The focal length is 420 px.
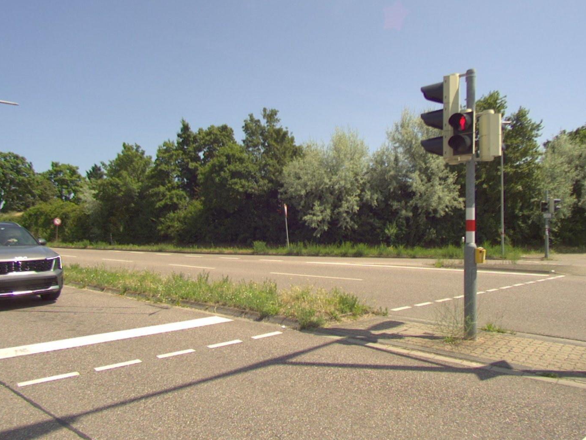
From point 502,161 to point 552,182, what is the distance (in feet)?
19.0

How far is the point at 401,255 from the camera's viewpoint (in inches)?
900

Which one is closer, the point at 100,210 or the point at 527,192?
the point at 527,192

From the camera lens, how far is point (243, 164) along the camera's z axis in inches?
1171

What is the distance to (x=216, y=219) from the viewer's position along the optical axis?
32.5m

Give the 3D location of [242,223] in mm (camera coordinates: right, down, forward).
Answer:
(-3712, 246, 31160)

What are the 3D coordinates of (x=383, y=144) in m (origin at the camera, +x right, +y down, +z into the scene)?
(6.15, -4.98, 29.02)

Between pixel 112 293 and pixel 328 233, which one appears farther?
pixel 328 233

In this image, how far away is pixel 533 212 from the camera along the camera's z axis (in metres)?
25.9

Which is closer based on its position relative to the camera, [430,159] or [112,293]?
[112,293]

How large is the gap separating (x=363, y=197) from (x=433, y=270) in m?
12.9

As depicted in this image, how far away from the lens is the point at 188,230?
33.4m

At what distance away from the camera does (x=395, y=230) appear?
2537 centimetres

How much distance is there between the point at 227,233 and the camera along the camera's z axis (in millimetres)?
31254

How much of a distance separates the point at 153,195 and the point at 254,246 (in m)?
10.5

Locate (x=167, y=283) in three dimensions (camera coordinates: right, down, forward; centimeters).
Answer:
(-295, 145, 990)

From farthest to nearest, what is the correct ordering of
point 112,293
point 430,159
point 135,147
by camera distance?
1. point 135,147
2. point 430,159
3. point 112,293

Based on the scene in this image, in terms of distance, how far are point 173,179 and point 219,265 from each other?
19906 millimetres

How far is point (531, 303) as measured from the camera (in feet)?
26.6

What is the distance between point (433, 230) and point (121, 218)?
86.7ft

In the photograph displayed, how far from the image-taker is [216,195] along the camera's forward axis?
1169 inches

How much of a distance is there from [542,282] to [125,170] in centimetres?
3274

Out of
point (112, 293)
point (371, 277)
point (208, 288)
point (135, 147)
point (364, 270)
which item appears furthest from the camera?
point (135, 147)
